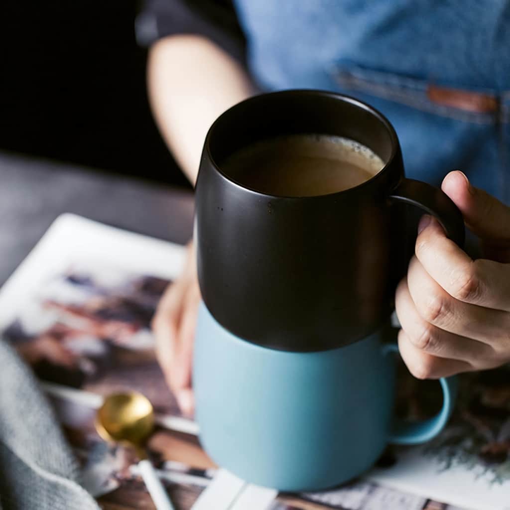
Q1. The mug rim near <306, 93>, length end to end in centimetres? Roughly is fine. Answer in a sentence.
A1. The longest visible dimension of the mug rim near <306, 93> is 9 cm.

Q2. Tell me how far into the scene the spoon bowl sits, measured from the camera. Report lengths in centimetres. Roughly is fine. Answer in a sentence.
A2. Along the camera's viewing axis, the spoon bowl is 57 cm out.

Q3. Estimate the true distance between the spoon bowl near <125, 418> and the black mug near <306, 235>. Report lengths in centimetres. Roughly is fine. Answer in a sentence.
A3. The distance from the spoon bowl near <125, 418> to the black mug near <306, 235> is 18 cm.

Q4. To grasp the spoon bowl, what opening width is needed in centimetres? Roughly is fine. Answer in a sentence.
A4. The spoon bowl has a width of 3 cm.

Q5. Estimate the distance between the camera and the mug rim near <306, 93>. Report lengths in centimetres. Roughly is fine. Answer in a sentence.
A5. From where the picture was taken, the mug rim near <306, 93> is about 50 cm away.

